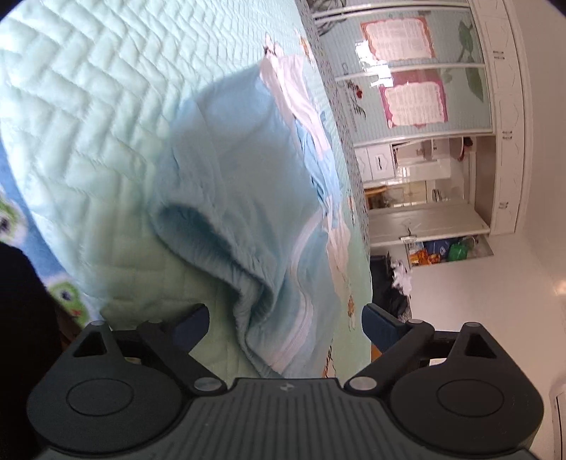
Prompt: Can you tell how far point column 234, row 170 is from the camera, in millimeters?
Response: 192 millimeters

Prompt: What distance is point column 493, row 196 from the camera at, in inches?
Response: 88.9 inches

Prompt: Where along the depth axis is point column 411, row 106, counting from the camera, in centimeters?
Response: 199.4 centimeters

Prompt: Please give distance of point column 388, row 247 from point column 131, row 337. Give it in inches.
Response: 118.1 inches

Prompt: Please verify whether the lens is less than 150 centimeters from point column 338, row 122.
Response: yes

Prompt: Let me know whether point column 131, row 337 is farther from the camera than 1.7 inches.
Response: yes

